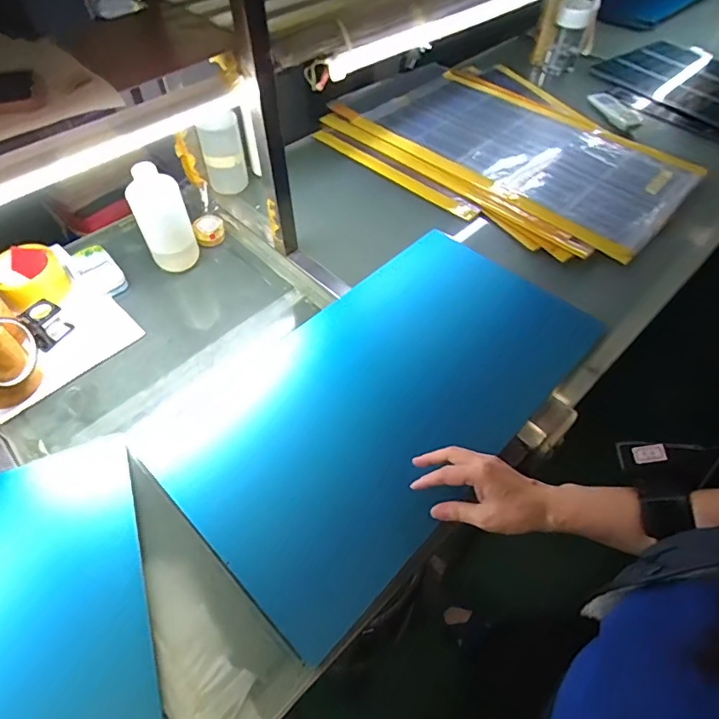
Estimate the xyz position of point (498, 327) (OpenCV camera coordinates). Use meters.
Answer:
(0.252, -0.058, 0.866)

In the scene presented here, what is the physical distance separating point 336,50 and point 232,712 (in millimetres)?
800

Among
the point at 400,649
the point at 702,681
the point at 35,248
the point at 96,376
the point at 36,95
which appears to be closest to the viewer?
the point at 702,681

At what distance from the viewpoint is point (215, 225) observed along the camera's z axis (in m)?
0.839

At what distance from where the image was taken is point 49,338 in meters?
0.706

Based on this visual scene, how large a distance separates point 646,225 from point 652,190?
0.451 feet

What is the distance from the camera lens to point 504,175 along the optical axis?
0.968 meters

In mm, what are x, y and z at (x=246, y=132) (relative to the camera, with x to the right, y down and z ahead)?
(-211, -424, 886)

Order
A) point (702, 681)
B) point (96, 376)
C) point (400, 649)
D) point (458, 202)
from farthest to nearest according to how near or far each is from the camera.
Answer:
point (400, 649)
point (458, 202)
point (96, 376)
point (702, 681)

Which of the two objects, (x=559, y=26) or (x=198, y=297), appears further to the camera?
(x=559, y=26)

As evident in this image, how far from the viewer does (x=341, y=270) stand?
1141mm

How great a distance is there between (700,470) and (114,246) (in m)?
0.886

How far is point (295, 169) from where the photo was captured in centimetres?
110.5

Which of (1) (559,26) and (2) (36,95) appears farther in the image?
(1) (559,26)

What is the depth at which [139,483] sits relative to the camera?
0.576 metres

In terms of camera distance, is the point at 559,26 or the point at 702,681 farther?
the point at 559,26

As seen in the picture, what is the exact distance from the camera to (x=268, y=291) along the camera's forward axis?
2.568ft

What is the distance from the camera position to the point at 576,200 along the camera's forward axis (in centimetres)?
91.6

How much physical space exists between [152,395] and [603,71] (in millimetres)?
1387

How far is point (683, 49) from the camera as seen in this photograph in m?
1.377

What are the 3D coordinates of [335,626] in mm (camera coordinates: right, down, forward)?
(-47, 513, 926)

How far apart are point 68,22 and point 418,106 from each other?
1191 millimetres

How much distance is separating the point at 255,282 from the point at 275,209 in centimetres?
12.4
